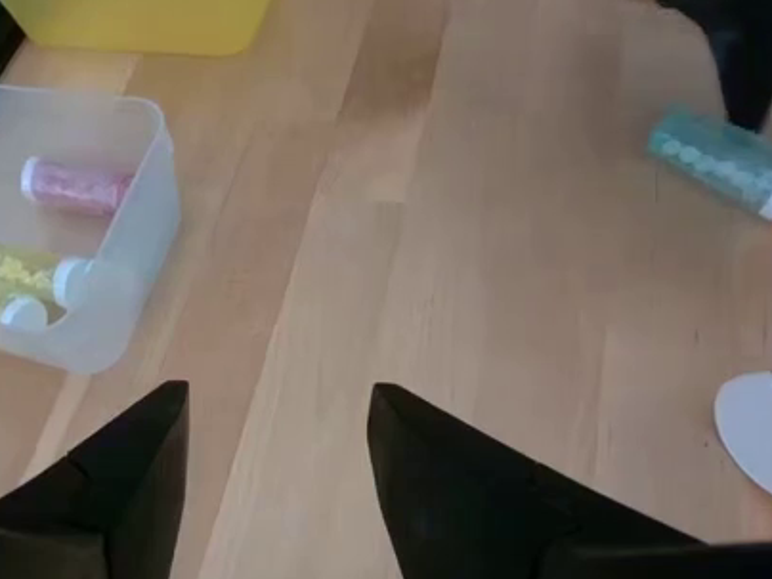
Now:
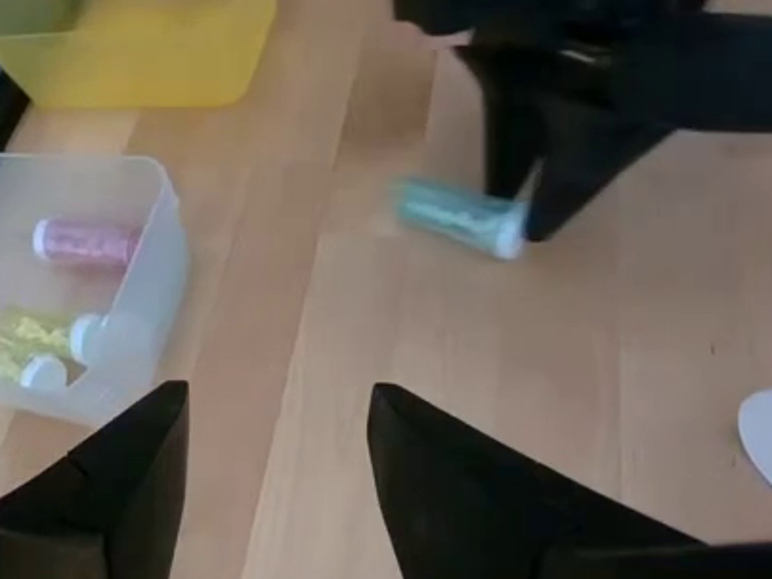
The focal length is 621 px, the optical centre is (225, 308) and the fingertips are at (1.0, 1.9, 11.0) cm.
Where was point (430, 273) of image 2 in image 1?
[421, 242]
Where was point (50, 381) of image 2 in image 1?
[30, 322]
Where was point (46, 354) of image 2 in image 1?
[28, 295]
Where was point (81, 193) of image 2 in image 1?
[73, 134]
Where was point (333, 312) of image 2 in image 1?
[323, 276]
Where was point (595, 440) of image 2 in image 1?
[572, 420]
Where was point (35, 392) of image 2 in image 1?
[14, 332]
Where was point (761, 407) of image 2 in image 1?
[740, 392]
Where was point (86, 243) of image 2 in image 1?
[75, 186]
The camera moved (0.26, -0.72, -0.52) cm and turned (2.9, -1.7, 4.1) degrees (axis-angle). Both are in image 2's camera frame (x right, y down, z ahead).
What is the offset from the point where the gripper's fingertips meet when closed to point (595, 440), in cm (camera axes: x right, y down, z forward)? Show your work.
Same point in image 1: (572, 420)
Lens distortion: small
With the camera's turn undone = (572, 420) rotated by (-2.9, 1.7, -4.1) degrees = (609, 428)
Shift in x = 609 − 595 = 14 px
Pixels from centre = 609 − 225 = 384 px
Depth = (focal length × move right − pixels from centre × move ahead) ÷ shift = (621 × 0.26 − 384 × (-0.52)) ÷ 14 = (161.46 − (-199.68)) ÷ 14 = 361.14 ÷ 14 = 25.8 cm
Right of the camera = (x − centre x) × depth ÷ focal length = (595 − 225) × 25.8 ÷ 621 = 15.4 cm
Down from the camera = (y − centre y) × depth ÷ focal length = (440 − 308) × 25.8 ÷ 621 = 5.5 cm
Offset = (right, down, depth) − fingertips = (15.4, 5.5, 25.8) − (1.0, 1.9, 11.0) = (14.4, 3.6, 14.8) cm
Between the fingers? no
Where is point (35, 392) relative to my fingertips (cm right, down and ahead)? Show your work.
Same point in image 1: (14, 332)
Lens distortion: small
With the camera's turn undone = (14, 332) rotated by (-2.9, 1.7, -4.1) degrees = (37, 377)
Shift in y = 377 − 392 = -15 px
Pixels from centre = 377 − 308 = 69 px
Depth = (focal length × move down − pixels from centre × move ahead) ÷ shift = (621 × (-0.72) − 69 × (-0.52)) ÷ (-15) = (-447.12 − (-35.88)) ÷ (-15) = -411.24 ÷ (-15) = 27.4 cm
Right of the camera = (x − centre x) × depth ÷ focal length = (35 − 225) × 27.4 ÷ 621 = -8.4 cm
Down from the camera = (y − centre y) × depth ÷ focal length = (392 − 308) × 27.4 ÷ 621 = 3.7 cm
Offset = (right, down, depth) − fingertips = (-8.4, 3.7, 27.4) − (1.0, 1.9, 11.0) = (-9.4, 1.8, 16.4) cm
Between the fingers? no
